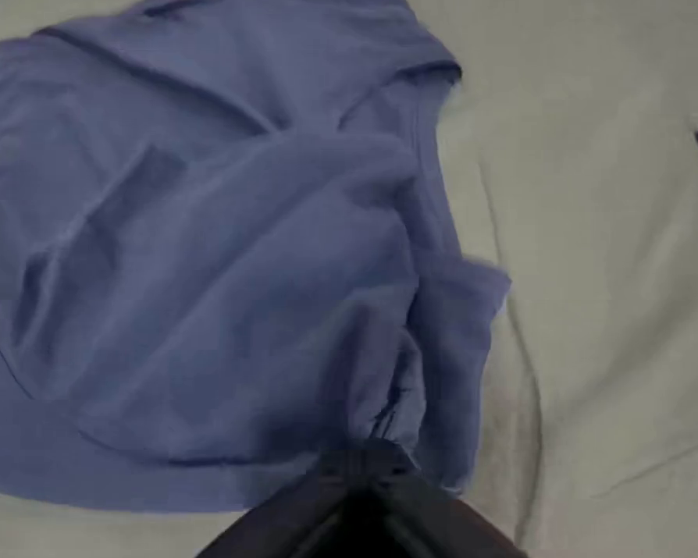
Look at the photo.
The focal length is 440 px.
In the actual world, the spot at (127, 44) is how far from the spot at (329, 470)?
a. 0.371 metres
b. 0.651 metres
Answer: a. 0.371 metres
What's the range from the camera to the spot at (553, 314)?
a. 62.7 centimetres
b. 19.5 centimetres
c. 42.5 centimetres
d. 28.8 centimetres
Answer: b. 19.5 centimetres
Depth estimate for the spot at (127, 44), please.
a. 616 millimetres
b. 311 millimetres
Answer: b. 311 millimetres
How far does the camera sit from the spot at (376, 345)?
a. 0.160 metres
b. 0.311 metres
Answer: a. 0.160 metres
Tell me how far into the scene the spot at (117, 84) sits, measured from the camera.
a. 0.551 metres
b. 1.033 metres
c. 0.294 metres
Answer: c. 0.294 metres
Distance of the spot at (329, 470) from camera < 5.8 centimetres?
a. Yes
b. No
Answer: b. No
